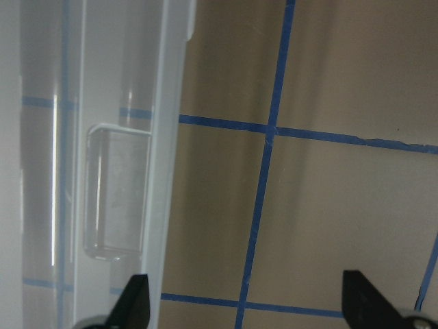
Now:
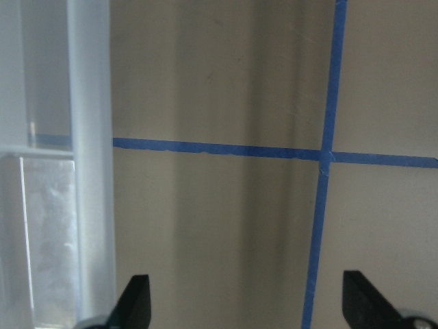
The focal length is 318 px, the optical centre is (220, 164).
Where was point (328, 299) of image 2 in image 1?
[267, 245]
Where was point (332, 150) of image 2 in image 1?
[276, 125]
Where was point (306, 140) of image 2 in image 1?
[256, 116]
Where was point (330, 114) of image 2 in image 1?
[276, 96]
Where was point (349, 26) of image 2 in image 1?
[295, 25]
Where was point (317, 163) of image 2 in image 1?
[264, 135]
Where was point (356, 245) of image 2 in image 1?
[291, 202]
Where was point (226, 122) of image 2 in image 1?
[192, 97]
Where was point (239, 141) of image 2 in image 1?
[202, 113]
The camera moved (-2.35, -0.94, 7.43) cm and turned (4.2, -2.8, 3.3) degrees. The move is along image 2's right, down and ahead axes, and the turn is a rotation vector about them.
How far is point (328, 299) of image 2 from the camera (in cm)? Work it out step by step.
Same point in image 1: (267, 245)
Lens distortion: small
With the camera's turn undone = (267, 245) rotated by (-4.2, 2.8, -3.3) degrees = (290, 268)
Disparity in x = 290 - 328 = -38 px
Pixels from centre = 290 - 220 = 70 px
Depth = (focal length * move right - pixels from centre * move ahead) / disparity = (318 * (-2.35) - 70 * 7.43) / (-38) = (-747.3 - 520.1) / (-38) = -1267.4 / (-38) = 33.4 cm
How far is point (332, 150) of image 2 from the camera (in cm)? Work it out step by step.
Same point in image 1: (276, 125)
Lens distortion: small
With the camera's turn undone = (276, 125) rotated by (-4.2, 2.8, -3.3) degrees = (290, 145)
Disparity in x = 290 - 332 = -42 px
Pixels from centre = 290 - 220 = 70 px
Depth = (focal length * move right - pixels from centre * move ahead) / disparity = (318 * (-2.35) - 70 * 7.43) / (-42) = (-747.3 - 520.1) / (-42) = -1267.4 / (-42) = 30.2 cm
